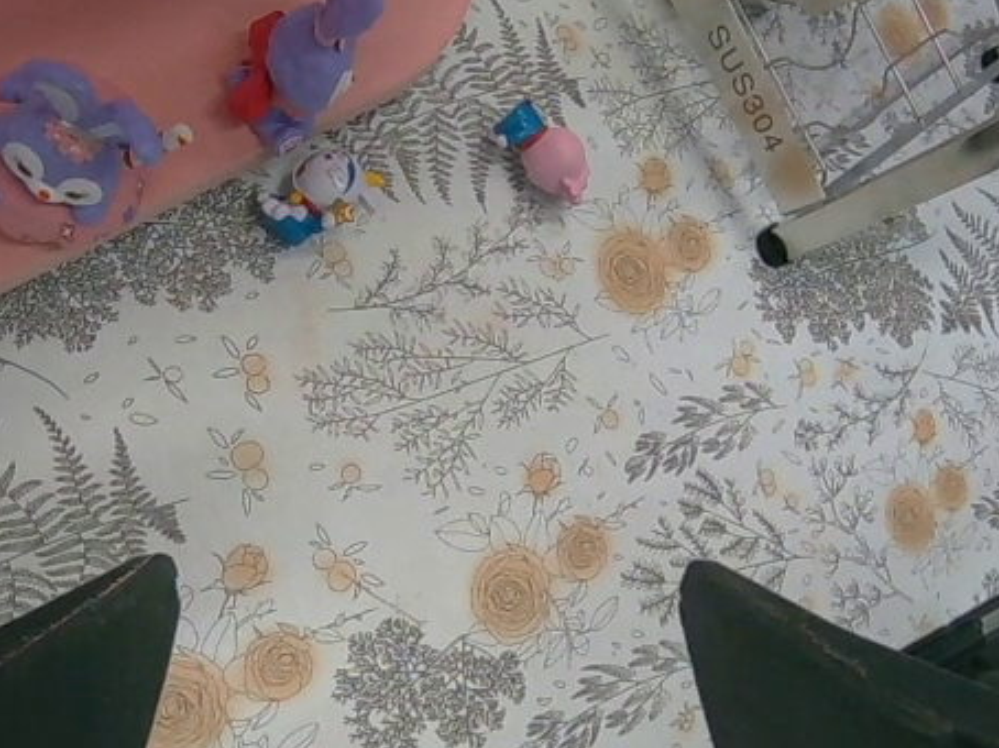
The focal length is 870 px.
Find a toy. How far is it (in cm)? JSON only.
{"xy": [553, 150], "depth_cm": 38.6}
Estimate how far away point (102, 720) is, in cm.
11.8
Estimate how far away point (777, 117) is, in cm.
41.0
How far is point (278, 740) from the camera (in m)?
0.330
